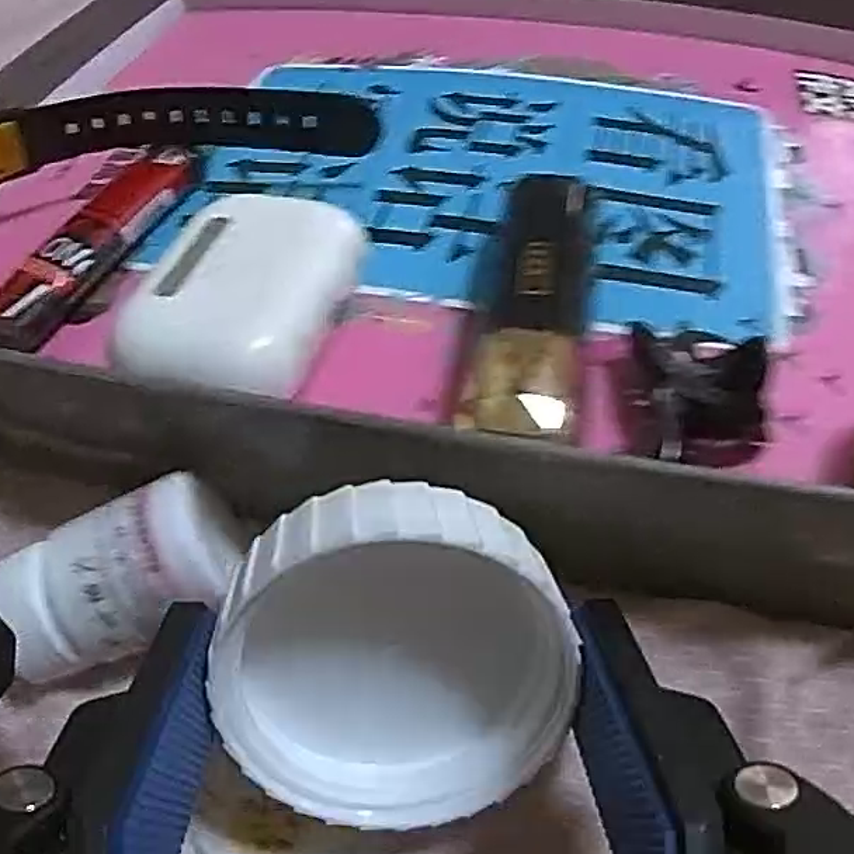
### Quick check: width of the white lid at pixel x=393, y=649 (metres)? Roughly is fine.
approx. 0.05 m

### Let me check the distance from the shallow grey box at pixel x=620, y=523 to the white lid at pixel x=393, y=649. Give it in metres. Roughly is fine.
approx. 0.04 m

